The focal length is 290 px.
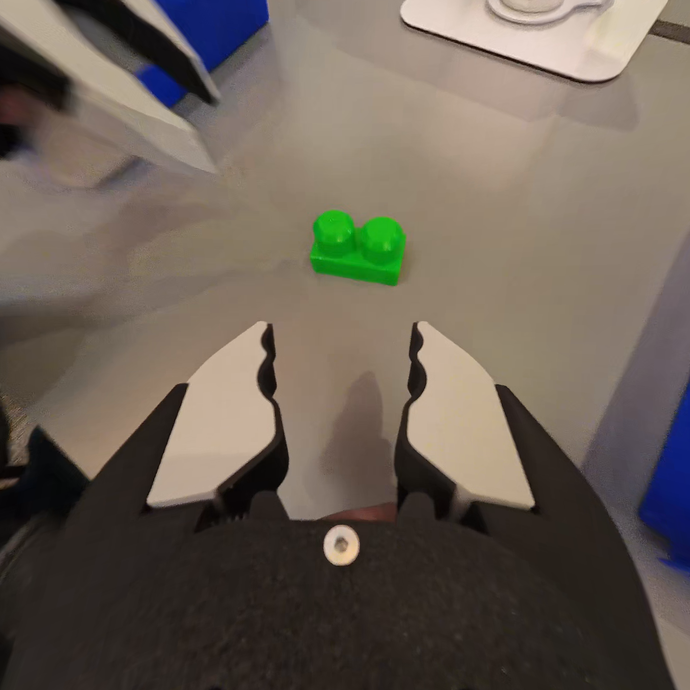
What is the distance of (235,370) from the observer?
94 millimetres

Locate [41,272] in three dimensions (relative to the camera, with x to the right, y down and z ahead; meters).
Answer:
(-0.249, -0.060, 0.238)

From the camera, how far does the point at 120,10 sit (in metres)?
0.130

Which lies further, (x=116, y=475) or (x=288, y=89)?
(x=288, y=89)

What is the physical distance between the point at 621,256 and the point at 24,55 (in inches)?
12.59

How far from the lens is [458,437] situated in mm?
73

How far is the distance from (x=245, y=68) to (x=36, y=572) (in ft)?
1.614

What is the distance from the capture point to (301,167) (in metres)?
0.255

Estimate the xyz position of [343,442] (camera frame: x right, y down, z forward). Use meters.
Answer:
(-0.001, 0.061, 0.181)

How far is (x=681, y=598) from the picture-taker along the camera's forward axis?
0.146 meters

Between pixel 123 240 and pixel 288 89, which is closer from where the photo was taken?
pixel 123 240

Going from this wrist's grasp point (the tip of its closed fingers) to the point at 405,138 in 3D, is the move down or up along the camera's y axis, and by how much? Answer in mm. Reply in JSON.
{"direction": "up", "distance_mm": 173}

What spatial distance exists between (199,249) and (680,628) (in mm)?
368

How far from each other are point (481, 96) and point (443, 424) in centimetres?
32.8

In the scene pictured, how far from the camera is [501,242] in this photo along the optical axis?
0.218 meters

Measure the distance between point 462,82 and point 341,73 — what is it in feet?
0.388

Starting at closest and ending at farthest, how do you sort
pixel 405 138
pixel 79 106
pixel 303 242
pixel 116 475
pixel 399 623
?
1. pixel 399 623
2. pixel 116 475
3. pixel 79 106
4. pixel 303 242
5. pixel 405 138

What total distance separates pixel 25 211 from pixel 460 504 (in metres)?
0.400

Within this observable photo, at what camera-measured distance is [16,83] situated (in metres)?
0.102

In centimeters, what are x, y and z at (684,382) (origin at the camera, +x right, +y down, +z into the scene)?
(20.8, 2.3, 17.8)

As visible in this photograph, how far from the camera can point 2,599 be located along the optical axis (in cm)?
21.9

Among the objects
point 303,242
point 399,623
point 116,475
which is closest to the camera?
point 399,623

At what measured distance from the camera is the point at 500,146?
0.245 m

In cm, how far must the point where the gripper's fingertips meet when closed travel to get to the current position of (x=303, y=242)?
11.7

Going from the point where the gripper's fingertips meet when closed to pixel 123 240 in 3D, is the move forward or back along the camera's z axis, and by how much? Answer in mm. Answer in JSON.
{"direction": "forward", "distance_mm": 99}

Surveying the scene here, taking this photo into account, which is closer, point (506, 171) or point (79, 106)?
point (79, 106)

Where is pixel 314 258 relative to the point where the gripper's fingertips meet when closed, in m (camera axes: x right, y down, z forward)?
(-0.021, -0.051, 0.059)
